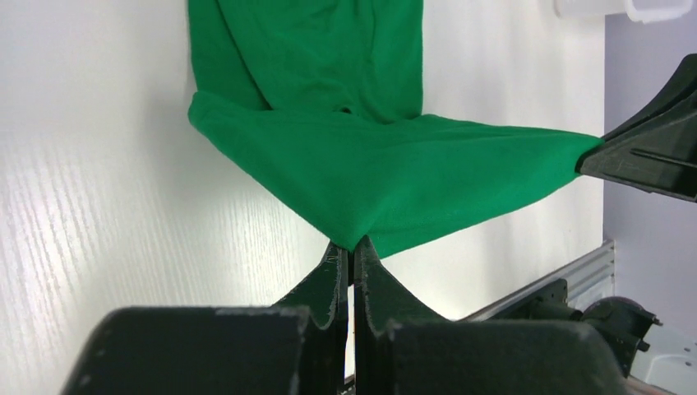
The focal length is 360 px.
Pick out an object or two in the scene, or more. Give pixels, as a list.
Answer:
- cloth (386, 169)

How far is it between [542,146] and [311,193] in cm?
14.9

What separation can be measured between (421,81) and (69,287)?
359 mm

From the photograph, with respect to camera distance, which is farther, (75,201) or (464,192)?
(75,201)

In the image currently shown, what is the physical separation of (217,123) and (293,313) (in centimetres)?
21.5

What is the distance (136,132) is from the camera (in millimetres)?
252

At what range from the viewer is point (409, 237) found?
0.162m

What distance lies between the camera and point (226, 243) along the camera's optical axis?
29.3 cm

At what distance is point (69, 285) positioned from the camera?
0.237 m

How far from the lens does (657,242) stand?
668mm

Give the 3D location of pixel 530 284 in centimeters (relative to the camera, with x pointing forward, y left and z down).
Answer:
(55.6, -27.7, 13.1)

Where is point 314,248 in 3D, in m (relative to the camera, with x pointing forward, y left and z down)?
(0.339, 0.039, 0.045)

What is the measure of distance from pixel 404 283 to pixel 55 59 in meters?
0.359

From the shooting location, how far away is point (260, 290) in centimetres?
31.2

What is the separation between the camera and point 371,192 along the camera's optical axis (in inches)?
5.57

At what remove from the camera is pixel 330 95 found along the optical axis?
319 millimetres

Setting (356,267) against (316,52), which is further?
(316,52)

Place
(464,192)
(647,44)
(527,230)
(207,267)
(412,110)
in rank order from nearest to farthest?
1. (464,192)
2. (207,267)
3. (412,110)
4. (527,230)
5. (647,44)
